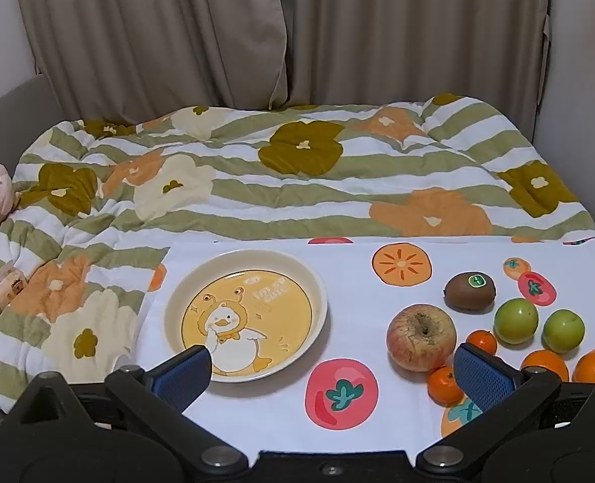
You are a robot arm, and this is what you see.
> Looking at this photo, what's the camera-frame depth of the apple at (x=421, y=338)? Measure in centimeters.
34.5 centimeters or so.
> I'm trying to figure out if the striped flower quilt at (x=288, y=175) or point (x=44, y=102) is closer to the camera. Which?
It looks like the striped flower quilt at (x=288, y=175) is nearer.
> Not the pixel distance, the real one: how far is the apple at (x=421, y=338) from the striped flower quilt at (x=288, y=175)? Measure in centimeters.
Close to 77.2 centimeters.
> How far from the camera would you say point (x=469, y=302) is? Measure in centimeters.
Its depth is about 41.6 centimeters.
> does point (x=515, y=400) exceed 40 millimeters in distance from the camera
Yes.
